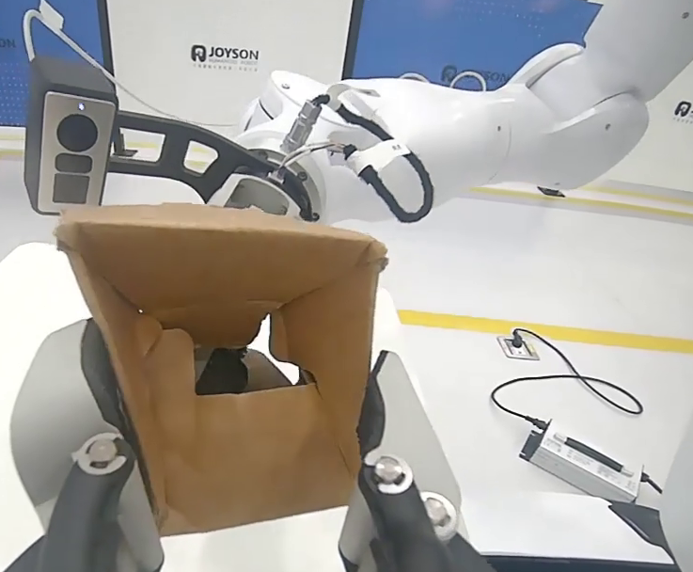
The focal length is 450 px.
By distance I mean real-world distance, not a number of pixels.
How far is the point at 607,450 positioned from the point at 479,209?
178.9cm

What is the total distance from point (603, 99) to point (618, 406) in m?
1.461

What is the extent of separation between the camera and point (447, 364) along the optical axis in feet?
5.306

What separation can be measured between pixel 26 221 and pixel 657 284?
3.036m

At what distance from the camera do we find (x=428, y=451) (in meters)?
0.099

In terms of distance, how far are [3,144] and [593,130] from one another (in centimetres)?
363.8

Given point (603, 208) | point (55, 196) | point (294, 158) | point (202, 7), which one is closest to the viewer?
point (55, 196)

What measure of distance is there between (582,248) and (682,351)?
834mm

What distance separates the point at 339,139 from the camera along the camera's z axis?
0.911 feet

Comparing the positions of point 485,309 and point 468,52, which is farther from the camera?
point 468,52

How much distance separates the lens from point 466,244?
2.507 m

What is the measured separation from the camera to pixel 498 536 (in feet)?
2.180

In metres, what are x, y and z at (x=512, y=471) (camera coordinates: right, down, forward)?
(0.453, 0.501, 1.253)

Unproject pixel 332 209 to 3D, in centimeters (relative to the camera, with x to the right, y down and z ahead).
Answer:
(-1.0, -4.8, 30.3)

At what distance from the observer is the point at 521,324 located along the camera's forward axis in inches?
75.56

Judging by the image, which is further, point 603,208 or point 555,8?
point 603,208

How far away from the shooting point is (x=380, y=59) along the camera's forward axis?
2904 millimetres

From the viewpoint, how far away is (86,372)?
87 mm

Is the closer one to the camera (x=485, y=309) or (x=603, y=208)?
(x=485, y=309)

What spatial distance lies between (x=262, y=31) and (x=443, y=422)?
242.9cm

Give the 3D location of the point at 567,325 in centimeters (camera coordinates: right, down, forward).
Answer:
(87.0, 16.6, 196.9)

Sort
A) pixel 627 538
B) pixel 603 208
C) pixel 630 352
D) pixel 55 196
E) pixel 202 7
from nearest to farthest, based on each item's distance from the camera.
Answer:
1. pixel 55 196
2. pixel 627 538
3. pixel 630 352
4. pixel 202 7
5. pixel 603 208

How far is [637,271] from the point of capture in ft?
8.222
